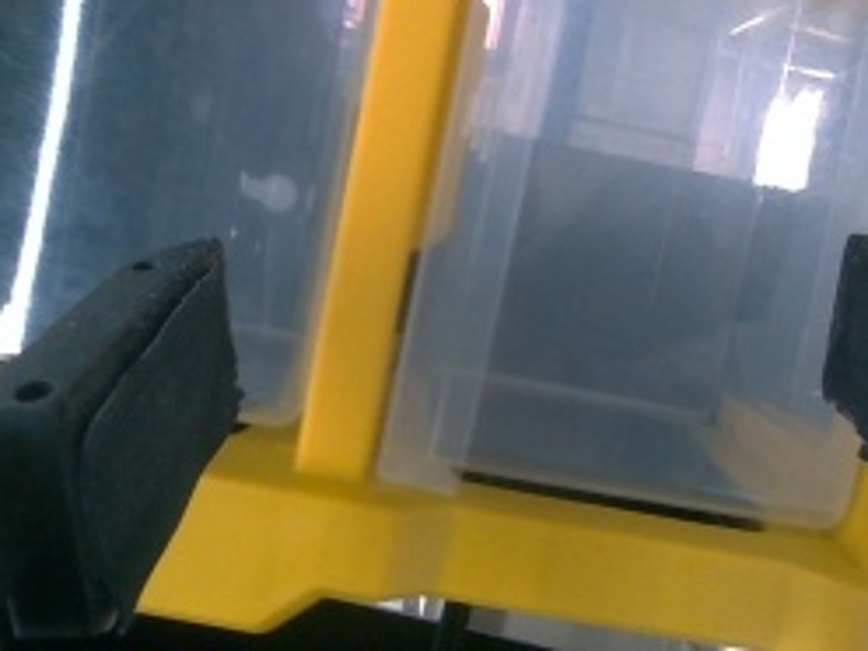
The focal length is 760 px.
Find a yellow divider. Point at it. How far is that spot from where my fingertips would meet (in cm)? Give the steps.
Where the fingertips would meet: pixel (520, 281), depth: about 11.4 cm
Yellow divider: pixel (390, 162), depth: about 11.7 cm
Forward = object depth - fingertip depth = 11.7 - 11.4 = 0.3 cm
Right of the fingertips: about -2.0 cm
Down from the fingertips: about -1.8 cm
Straight-line distance = sqrt(forward^2 + right^2 + down^2) = sqrt(0.3^2 + (-2.0)^2 + (-1.8)^2) = 2.7 cm
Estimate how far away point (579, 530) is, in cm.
11.8
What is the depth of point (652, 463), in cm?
12.7
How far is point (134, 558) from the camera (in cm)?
7.1
